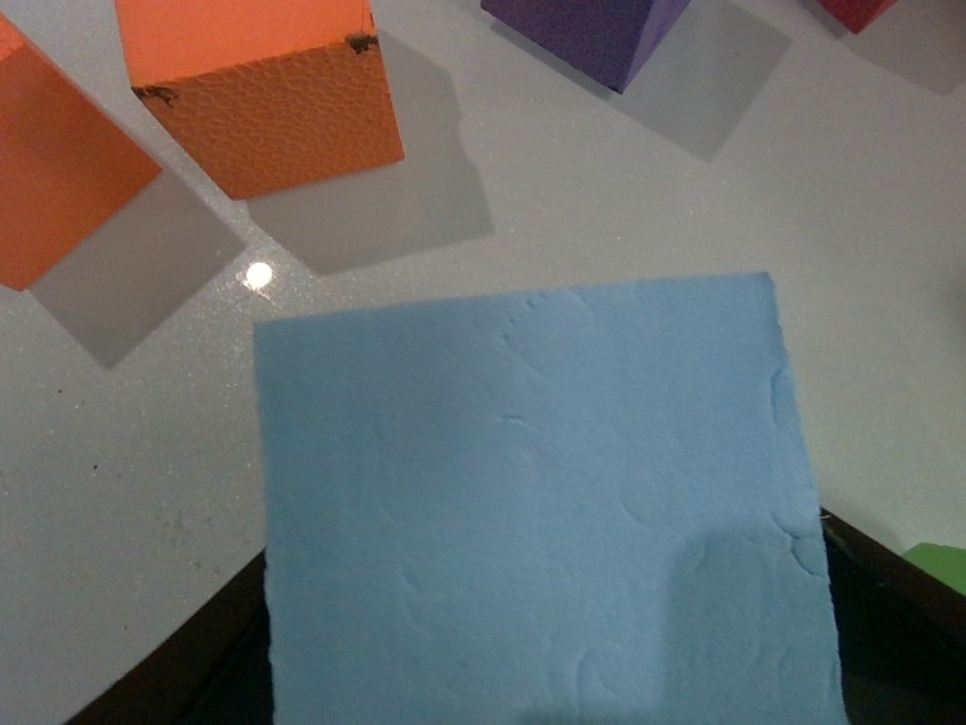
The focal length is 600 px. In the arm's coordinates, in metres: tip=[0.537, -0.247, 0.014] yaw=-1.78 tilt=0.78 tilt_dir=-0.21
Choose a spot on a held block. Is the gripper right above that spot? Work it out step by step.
Held block: pixel (544, 514)
Going straight down, the gripper lands at: (535, 498)
Gap right in the image ≈ -0.002 m
Gap up in the image ≈ -0.004 m
Image right, in the arm's axes = (cos(yaw), sin(yaw)) = (cos(-1.78), sin(-1.78)) = (-0.208, -0.978)
Image up, in the arm's axes = (-sin(yaw), cos(yaw)) = (0.978, -0.208)
Move = gap right · image right + gap up · image up = -0.002 · (-0.208, -0.978) + (-0.004) · (0.978, -0.208) = (-0.003, 0.003) m
Target = tip + move = (0.537, -0.247) + (-0.003, 0.003) = (0.534, -0.244) m
Length of the move = √((-0.003)² + 0.003²) = 0.004 m
Lined up (within 0.02 m)? 0.004 < 0.02, so yes
